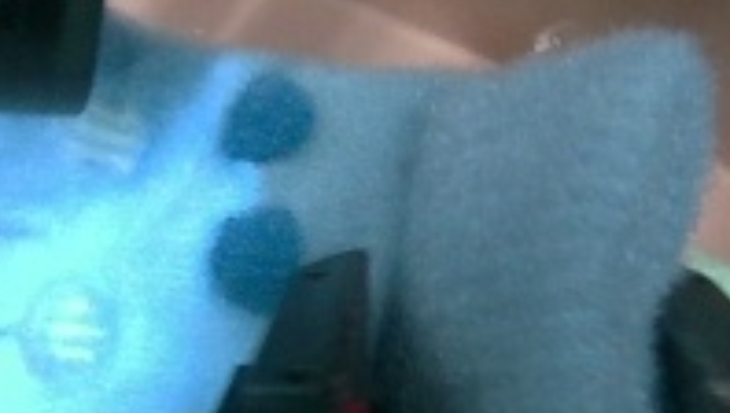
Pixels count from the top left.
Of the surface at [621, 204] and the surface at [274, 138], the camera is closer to the surface at [621, 204].
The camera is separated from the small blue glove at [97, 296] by 10.2 centimeters.
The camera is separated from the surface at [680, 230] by 8.7 centimeters.
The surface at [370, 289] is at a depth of 9.7 centimeters.
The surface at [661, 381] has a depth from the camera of 7.8 centimeters.
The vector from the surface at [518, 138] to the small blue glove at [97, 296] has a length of 5.6 centimeters.
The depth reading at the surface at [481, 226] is 9.2 centimeters.
